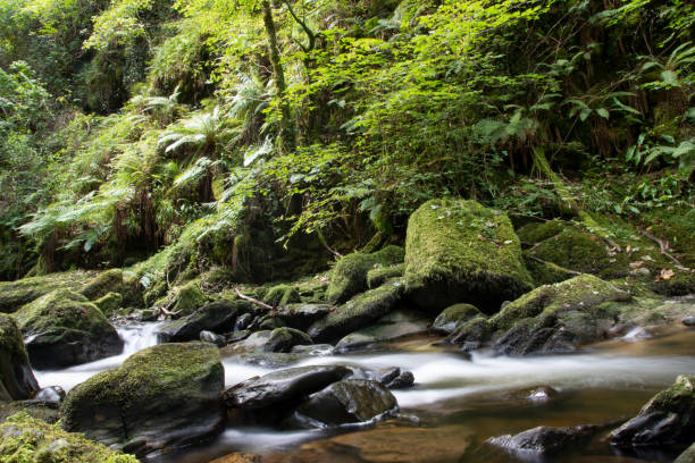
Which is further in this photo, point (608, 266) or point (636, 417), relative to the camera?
point (608, 266)

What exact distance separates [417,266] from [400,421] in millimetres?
2583

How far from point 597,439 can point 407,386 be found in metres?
1.55

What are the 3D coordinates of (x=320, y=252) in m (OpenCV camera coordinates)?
(-0.53, 0.41, 8.22)

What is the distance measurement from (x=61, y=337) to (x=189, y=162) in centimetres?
639

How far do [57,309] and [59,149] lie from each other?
12816mm

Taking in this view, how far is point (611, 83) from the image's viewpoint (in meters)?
6.71

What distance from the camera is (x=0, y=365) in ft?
10.7

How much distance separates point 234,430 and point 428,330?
8.46 feet

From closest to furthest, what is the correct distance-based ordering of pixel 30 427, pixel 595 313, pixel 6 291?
1. pixel 30 427
2. pixel 595 313
3. pixel 6 291

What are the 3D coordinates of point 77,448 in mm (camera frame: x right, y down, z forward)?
(-1000, 807, 1548)

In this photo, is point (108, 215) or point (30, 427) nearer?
point (30, 427)

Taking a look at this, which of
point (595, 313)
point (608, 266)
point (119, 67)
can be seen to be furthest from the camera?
point (119, 67)

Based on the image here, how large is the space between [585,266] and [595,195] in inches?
55.2

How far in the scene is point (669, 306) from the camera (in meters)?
3.80

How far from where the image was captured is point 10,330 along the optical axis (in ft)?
11.1

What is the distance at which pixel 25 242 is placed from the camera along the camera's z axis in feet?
43.9

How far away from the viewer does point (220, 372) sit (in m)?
3.24

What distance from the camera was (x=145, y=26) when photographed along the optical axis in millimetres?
16531

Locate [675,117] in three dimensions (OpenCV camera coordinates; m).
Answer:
(4.70, -1.64, 5.99)

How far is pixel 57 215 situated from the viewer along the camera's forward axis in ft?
36.7

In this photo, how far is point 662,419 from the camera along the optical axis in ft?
6.40
